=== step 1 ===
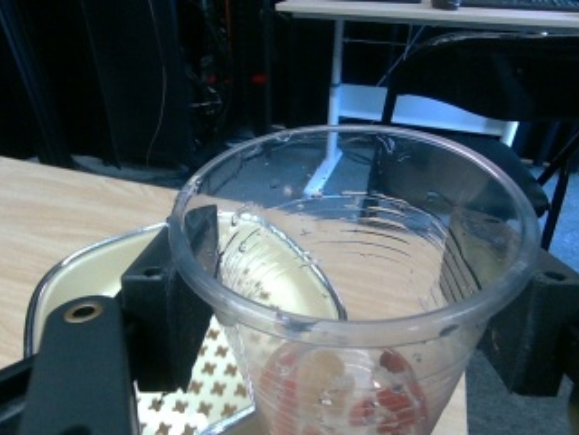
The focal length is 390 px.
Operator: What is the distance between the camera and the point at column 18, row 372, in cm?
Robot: 6.1 centimeters, roughly.
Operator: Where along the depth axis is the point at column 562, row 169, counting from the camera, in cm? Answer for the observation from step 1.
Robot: Maybe 90.1 centimeters.
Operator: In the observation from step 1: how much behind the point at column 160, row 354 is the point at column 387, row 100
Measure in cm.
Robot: My estimate is 72.2 centimeters.
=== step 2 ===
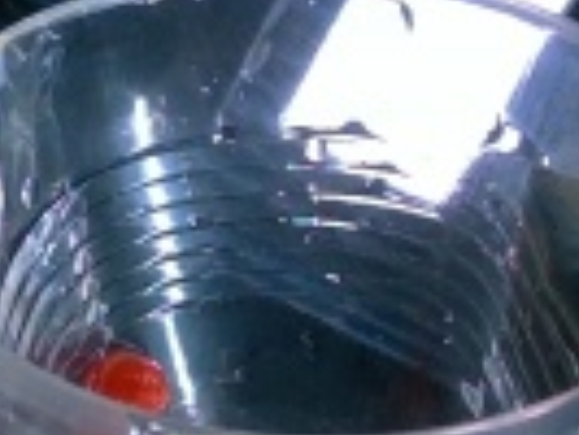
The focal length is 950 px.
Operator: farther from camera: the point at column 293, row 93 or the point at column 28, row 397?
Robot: The point at column 293, row 93 is more distant.
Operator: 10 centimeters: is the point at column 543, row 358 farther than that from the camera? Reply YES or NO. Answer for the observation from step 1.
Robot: NO
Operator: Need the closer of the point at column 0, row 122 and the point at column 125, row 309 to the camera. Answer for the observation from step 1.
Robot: Looks like the point at column 125, row 309.
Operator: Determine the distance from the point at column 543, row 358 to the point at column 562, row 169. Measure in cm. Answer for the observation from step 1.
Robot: Roughly 102.3 centimeters.
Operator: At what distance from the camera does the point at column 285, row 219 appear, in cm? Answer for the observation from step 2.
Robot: Roughly 13.4 centimeters.
